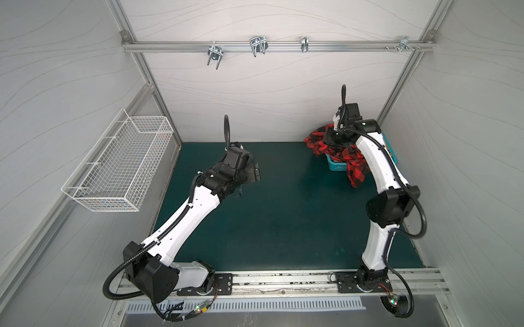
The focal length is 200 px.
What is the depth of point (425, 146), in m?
0.850
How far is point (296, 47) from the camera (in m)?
0.821
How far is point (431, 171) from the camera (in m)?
0.815
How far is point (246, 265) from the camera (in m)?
0.802
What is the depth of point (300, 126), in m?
1.228
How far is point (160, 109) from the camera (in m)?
1.052
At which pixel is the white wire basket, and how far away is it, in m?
(109, 175), 0.674 m
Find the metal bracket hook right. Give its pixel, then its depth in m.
(405, 43), 0.787 m
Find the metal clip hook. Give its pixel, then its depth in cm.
(304, 46), 80.6 cm
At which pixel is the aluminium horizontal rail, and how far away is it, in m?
(128, 45), 0.788 m
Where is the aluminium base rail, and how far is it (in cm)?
(247, 285), 76.1 cm
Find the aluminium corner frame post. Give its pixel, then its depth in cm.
(126, 35), 78.5 cm
